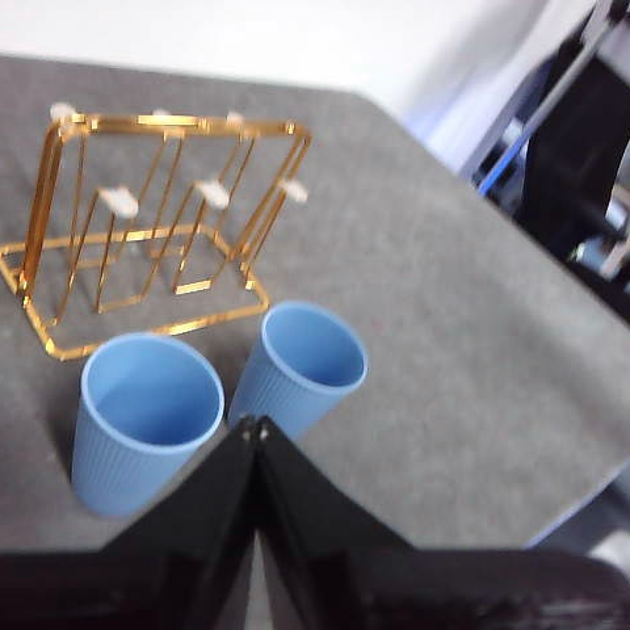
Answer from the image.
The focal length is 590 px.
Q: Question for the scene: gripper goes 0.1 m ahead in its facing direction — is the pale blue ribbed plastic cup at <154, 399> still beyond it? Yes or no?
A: Yes
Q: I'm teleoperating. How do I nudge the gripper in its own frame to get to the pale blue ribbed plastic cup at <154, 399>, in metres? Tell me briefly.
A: Go 0.068 m left, 0.121 m down and 0.240 m forward.
